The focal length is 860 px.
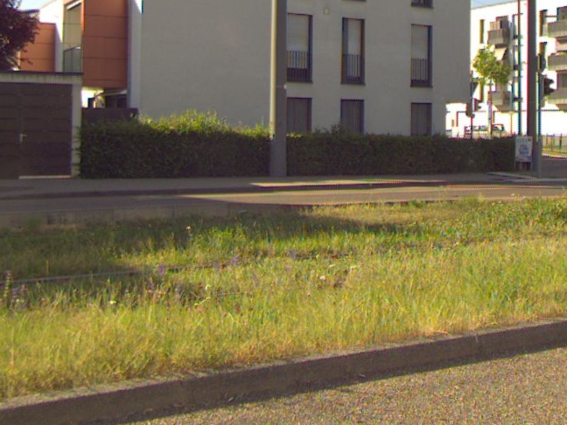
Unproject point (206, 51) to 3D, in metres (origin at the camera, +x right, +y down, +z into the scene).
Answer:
(-2.50, -5.04, 27.65)

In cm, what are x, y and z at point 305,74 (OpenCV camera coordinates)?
(78, -469, 3015)

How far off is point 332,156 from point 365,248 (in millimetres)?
15987

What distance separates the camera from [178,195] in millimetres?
16550

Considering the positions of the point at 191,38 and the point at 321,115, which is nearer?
the point at 191,38

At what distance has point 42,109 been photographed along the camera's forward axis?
21612 mm

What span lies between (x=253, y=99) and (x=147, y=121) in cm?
653

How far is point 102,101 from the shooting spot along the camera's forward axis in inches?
1028

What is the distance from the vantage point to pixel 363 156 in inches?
1043

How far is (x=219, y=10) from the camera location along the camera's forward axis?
1091 inches

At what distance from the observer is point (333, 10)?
30112 mm

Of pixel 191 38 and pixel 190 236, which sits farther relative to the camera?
pixel 191 38

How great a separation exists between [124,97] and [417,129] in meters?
9.41

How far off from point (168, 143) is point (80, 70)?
5618mm

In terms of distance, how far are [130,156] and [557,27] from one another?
200 feet

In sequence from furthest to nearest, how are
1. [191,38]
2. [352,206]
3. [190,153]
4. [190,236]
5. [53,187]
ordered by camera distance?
[191,38] > [190,153] > [53,187] > [352,206] > [190,236]

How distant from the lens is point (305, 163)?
2550 centimetres

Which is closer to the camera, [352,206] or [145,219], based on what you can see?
[145,219]

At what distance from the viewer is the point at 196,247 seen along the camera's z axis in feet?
32.4

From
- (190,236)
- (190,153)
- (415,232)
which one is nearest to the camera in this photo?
(190,236)

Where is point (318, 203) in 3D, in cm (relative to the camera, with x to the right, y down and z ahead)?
(61, -17, 1489)

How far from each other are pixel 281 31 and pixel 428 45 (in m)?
6.57

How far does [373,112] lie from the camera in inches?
1234
